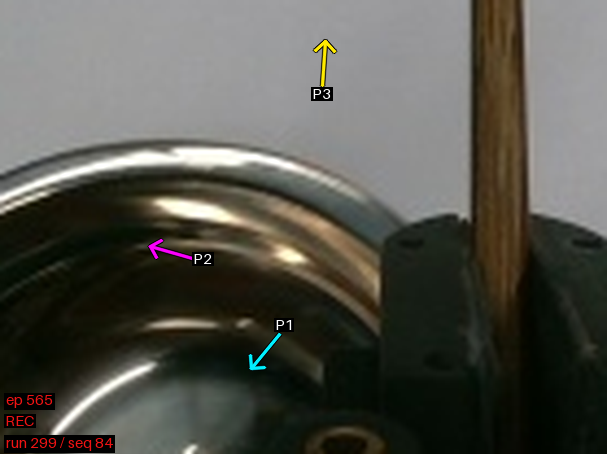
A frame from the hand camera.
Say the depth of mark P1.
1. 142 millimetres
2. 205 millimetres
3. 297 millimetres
2.
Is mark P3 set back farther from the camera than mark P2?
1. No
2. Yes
2.
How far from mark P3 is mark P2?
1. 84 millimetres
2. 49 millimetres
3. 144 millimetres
1.
